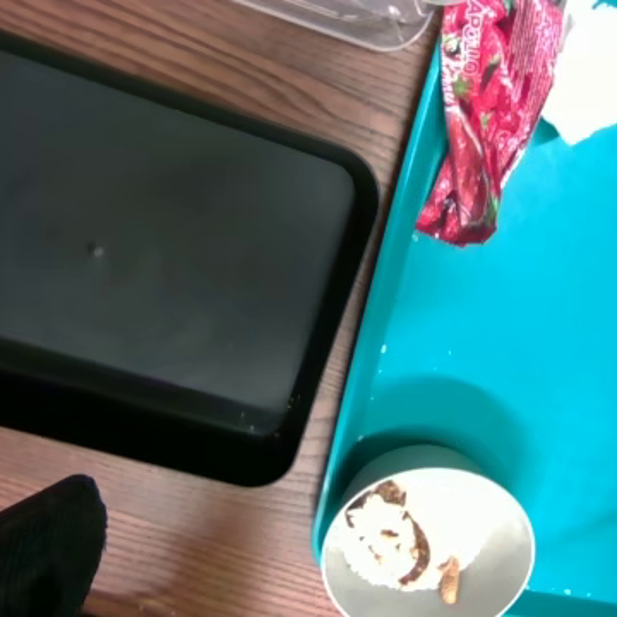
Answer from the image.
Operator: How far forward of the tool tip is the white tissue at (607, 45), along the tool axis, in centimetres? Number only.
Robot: 20.8
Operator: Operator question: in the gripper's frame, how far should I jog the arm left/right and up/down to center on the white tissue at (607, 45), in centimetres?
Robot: right by 10.7, up by 7.0
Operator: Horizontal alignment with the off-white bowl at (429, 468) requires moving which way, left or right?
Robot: right
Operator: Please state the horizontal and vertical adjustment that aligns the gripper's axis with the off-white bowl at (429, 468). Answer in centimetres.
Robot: right by 3.2, down by 14.2
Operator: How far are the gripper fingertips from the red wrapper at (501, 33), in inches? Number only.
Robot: 9.2
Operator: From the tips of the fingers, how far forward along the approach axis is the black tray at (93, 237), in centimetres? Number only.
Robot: 21.1
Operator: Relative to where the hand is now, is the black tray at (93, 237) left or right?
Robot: left
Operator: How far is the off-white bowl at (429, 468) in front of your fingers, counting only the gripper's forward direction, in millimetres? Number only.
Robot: 167
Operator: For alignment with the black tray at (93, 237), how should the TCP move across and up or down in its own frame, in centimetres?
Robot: left by 14.8, down by 2.3
